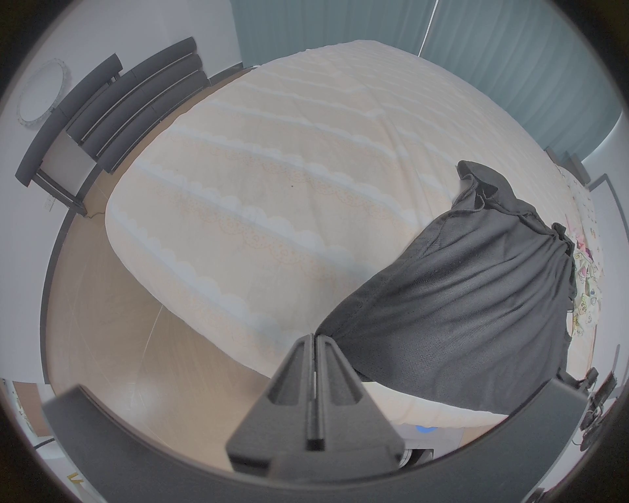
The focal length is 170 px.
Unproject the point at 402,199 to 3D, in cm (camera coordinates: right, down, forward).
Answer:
(9.2, -5.4, 16.0)

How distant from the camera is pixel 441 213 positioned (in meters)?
0.160

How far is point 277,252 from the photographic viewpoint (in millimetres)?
139

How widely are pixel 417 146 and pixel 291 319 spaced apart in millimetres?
264

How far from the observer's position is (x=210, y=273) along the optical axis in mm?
132

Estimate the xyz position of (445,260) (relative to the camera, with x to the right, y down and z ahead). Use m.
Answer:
(0.114, 0.008, 0.124)

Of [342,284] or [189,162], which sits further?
[189,162]

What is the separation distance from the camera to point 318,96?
0.228 metres

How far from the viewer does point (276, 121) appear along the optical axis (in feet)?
0.639

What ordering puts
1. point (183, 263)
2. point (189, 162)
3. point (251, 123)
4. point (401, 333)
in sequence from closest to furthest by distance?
point (401, 333), point (183, 263), point (189, 162), point (251, 123)

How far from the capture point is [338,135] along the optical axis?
0.617ft

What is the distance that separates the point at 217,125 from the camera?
19.2 centimetres

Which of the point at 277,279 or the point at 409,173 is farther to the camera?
the point at 409,173

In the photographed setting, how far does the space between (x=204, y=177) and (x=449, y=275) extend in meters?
0.263

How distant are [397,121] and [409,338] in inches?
11.54

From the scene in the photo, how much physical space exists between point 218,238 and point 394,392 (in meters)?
0.204

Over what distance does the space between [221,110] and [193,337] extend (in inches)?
26.93

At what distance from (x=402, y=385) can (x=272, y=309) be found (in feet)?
0.409

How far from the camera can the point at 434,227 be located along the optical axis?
138 millimetres

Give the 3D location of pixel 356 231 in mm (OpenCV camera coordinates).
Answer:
(38, -18, 148)

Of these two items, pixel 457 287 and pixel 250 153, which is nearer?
pixel 457 287

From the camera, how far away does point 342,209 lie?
0.154 metres

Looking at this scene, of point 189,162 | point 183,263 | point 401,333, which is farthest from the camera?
point 189,162
